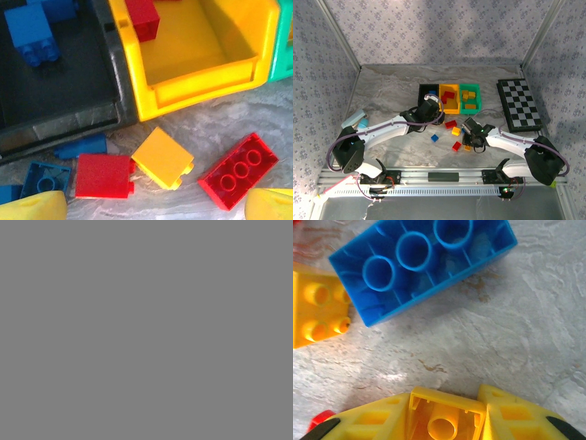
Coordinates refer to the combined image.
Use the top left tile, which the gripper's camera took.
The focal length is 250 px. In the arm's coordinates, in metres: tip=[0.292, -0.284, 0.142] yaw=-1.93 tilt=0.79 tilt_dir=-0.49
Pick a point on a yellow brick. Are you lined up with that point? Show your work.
Yellow brick: at (162, 157)
Going straight down, the gripper lands at: (135, 199)
Gap right in the picture ≈ 0.018 m
Gap up in the picture ≈ 0.031 m
Picture right, in the arm's axes = (cos(yaw), sin(yaw)) = (cos(-1.93), sin(-1.93)) = (-0.352, -0.936)
Picture up, in the arm's axes = (-sin(yaw), cos(yaw)) = (0.936, -0.352)
Move = gap right · picture right + gap up · picture up = 0.018 · (-0.352, -0.936) + 0.031 · (0.936, -0.352) = (0.023, -0.028) m
New position = tip + move = (0.292, -0.284) + (0.023, -0.028) = (0.315, -0.312) m
Distance to move = √(0.023² + (-0.028)²) = 0.036 m
Lined up (within 0.02 m)? 0.036 ≥ 0.02, so no
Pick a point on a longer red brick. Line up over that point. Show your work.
Longer red brick: at (239, 169)
Going straight down, the gripper lands at: (135, 199)
Gap right in the picture ≈ 0.086 m
Gap up in the picture ≈ 0.025 m
Picture right, in the arm's axes = (cos(yaw), sin(yaw)) = (cos(-1.93), sin(-1.93)) = (-0.352, -0.936)
Picture up, in the arm's axes = (-sin(yaw), cos(yaw)) = (0.936, -0.352)
Move = gap right · picture right + gap up · picture up = 0.086 · (-0.352, -0.936) + 0.025 · (0.936, -0.352) = (-0.007, -0.089) m
New position = tip + move = (0.292, -0.284) + (-0.007, -0.089) = (0.285, -0.373) m
Distance to move = √((-0.007)² + (-0.089)²) = 0.089 m
Lined up to begin with (within 0.02 m)? 0.089 ≥ 0.02, so no
